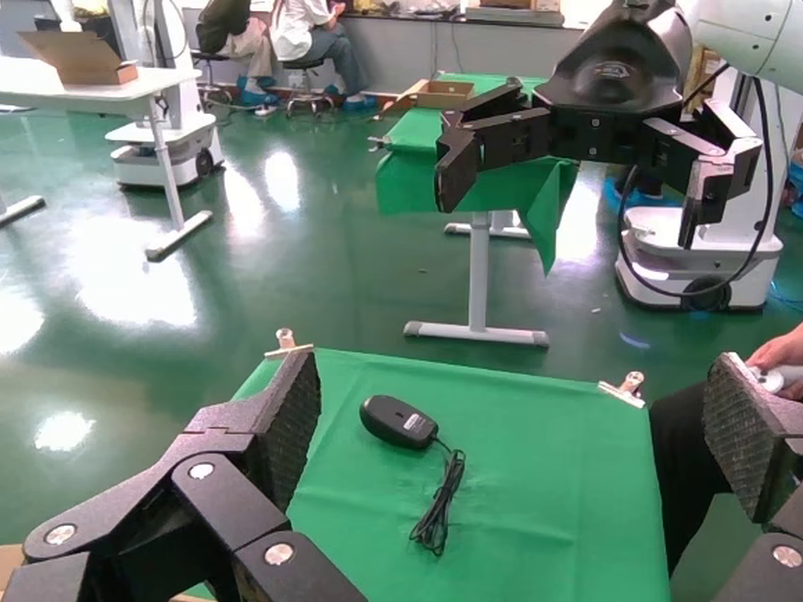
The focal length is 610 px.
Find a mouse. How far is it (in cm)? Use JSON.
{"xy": [398, 420], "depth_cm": 79.2}
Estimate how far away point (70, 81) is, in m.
2.711
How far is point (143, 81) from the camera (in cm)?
287.9
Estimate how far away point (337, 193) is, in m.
3.925
